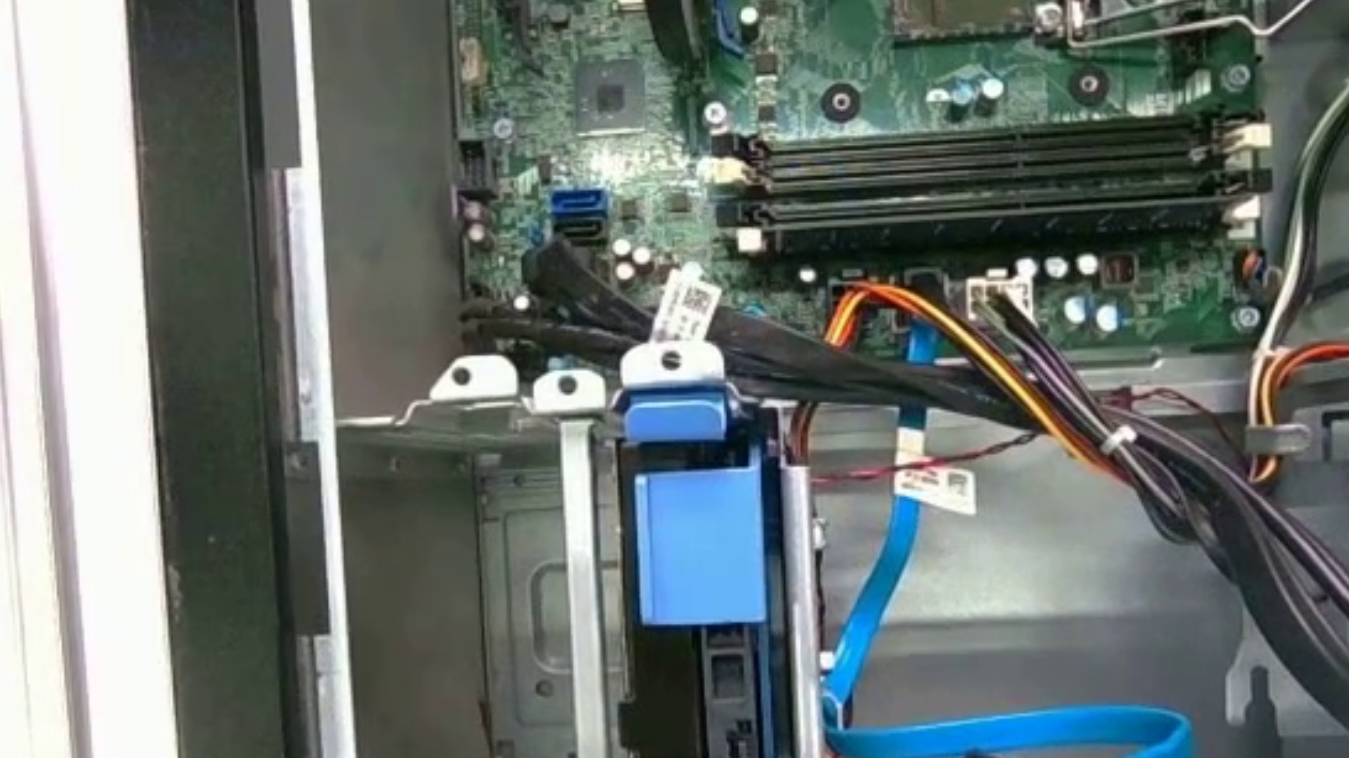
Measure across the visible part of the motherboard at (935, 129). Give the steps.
Actual size ~ 23.8 cm
Edges: (460, 129), (1263, 129)
Apparent size = 1263 - 460 = 803 px
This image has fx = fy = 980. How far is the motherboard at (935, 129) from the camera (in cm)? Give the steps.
Distance = focal length * actual size / apparent size = 980 * 23.8 / 803 = 29.0 cm
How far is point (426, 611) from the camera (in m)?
0.263
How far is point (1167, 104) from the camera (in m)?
0.296
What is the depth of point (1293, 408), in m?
0.273
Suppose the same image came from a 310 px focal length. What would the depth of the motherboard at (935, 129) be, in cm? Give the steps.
Distance = focal length * actual size / apparent size = 310 * 23.8 / 803 = 9.2 cm
